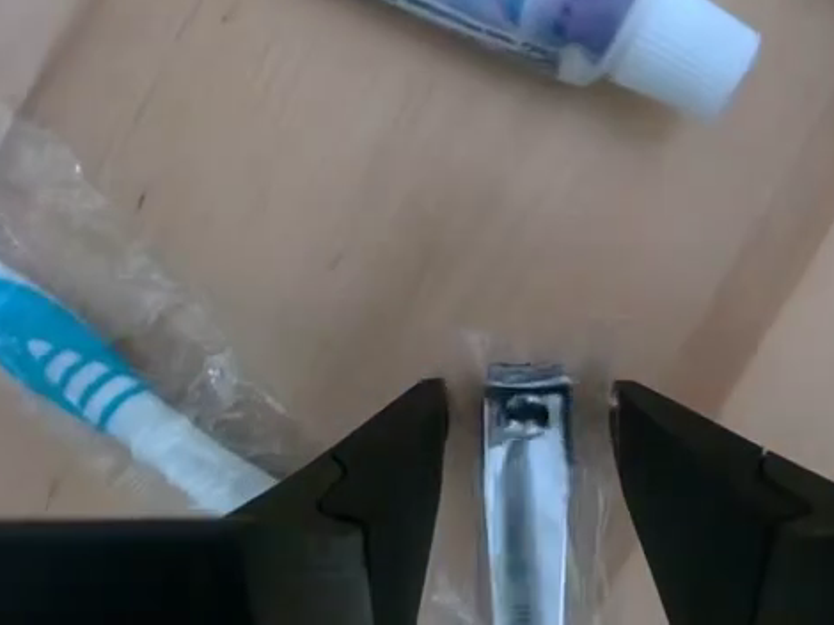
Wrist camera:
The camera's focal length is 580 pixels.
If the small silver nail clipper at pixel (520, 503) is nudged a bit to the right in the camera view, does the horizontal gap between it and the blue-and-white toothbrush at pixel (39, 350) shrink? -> no
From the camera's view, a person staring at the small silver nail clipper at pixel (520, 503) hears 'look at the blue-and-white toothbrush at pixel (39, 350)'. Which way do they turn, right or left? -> left
